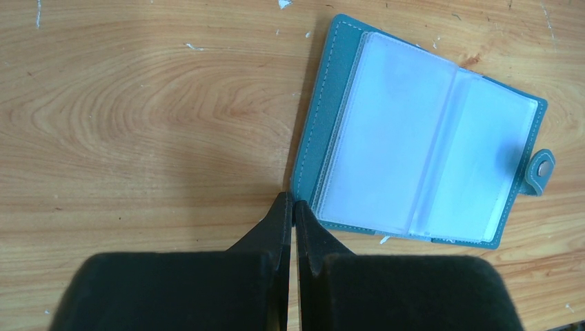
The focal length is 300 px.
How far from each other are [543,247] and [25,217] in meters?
0.322

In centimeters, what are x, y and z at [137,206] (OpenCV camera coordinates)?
(-7.1, 1.7, 13.2)

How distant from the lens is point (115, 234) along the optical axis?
0.131m

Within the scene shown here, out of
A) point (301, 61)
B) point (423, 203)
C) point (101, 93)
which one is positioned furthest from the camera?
point (423, 203)

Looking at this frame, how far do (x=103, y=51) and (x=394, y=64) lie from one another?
5.13 inches

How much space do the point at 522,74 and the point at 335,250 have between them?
0.191 meters

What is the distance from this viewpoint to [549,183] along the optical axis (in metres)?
0.217

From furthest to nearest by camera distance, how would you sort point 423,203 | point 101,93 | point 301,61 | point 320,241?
point 423,203
point 301,61
point 101,93
point 320,241

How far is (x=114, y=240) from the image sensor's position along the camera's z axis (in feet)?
0.432

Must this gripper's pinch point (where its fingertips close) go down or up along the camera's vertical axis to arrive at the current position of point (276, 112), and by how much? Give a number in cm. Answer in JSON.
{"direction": "up", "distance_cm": 4.5}

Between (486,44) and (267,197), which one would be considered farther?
(486,44)

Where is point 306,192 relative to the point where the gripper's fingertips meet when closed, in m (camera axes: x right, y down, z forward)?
(0.005, -0.006, 0.001)

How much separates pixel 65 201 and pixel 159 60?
0.071m

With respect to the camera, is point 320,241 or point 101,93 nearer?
point 320,241

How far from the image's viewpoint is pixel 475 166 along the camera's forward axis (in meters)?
0.181

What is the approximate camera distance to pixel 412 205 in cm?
17.0

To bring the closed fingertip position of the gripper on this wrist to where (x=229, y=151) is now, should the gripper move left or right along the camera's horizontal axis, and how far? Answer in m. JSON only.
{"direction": "left", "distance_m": 0.032}

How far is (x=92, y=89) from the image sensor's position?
119 mm

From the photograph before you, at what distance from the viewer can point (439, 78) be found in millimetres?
158

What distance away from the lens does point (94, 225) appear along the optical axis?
0.128 meters

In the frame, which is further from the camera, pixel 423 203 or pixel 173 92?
pixel 423 203

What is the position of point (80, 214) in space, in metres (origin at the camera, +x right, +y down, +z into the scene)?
(-0.093, 0.019, 0.126)

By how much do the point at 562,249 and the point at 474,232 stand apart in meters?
0.109

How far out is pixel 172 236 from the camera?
13.9 centimetres

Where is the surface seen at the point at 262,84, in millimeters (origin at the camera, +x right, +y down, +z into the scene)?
(-17, -39, 140)

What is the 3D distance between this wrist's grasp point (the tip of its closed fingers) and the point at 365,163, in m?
0.042

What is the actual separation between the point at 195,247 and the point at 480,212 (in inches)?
6.82
